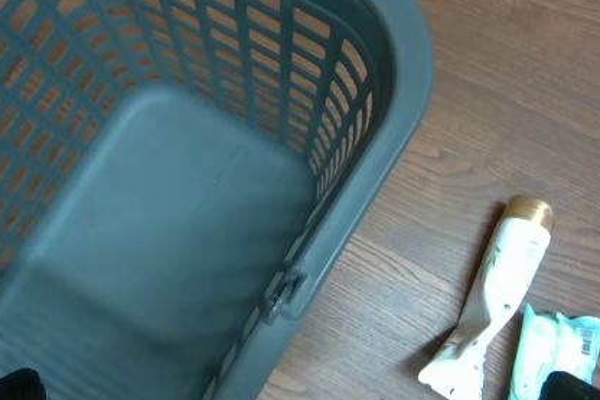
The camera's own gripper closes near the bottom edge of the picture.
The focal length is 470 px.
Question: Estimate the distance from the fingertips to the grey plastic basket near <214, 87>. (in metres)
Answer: approx. 0.404 metres

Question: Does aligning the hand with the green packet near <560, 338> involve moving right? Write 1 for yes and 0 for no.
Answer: 1

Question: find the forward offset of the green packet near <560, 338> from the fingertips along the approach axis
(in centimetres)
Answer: approx. 27.7 centimetres

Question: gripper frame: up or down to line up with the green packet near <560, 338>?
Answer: down

